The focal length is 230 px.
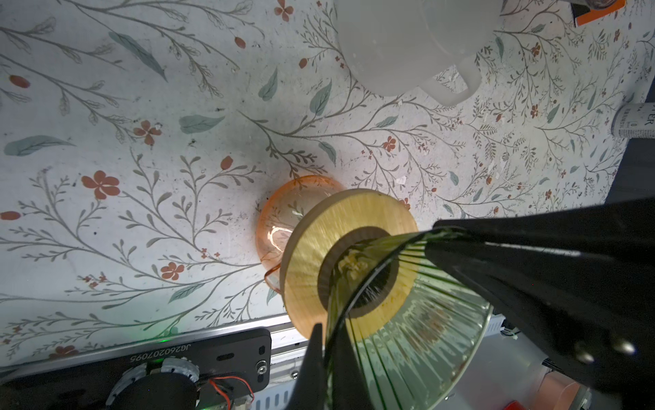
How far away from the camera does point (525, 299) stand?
0.335 feet

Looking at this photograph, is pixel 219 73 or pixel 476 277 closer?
pixel 476 277

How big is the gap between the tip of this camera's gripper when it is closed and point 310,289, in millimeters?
41

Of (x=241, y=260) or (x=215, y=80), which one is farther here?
(x=241, y=260)

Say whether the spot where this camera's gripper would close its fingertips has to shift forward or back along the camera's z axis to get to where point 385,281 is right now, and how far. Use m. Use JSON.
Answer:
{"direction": "forward", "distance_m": 0.061}

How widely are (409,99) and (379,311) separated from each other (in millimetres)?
201

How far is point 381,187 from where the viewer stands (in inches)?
10.25

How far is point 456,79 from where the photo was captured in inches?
10.37

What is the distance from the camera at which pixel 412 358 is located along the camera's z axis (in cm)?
14.0

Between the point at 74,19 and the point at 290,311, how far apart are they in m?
0.206

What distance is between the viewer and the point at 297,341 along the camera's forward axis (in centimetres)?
26.9

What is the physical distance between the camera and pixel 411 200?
0.930ft

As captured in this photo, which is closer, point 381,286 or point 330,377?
point 330,377

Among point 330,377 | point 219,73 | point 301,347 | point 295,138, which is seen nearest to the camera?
point 330,377

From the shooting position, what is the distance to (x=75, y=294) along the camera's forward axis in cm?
17.1

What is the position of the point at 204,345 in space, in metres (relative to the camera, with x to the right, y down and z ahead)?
(-0.117, 0.125, 0.218)

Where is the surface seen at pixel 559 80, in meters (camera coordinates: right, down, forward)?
(0.343, -0.173, 0.340)

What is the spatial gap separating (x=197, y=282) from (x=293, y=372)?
16.0 centimetres

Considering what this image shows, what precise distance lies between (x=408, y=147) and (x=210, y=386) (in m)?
0.310

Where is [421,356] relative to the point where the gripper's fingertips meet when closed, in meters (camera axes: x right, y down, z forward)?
(0.058, 0.034, 0.045)

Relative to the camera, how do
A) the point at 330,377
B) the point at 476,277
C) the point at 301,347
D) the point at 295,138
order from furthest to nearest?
1. the point at 301,347
2. the point at 295,138
3. the point at 476,277
4. the point at 330,377

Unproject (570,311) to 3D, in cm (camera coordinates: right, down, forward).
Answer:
(7.9, 3.2, 7.4)

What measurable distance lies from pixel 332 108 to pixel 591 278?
193 millimetres

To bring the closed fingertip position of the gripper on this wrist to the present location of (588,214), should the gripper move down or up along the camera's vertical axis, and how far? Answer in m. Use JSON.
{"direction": "up", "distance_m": 0.048}

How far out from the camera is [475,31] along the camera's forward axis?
15.2 cm

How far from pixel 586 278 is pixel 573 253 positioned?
12mm

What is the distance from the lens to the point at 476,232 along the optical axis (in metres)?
0.100
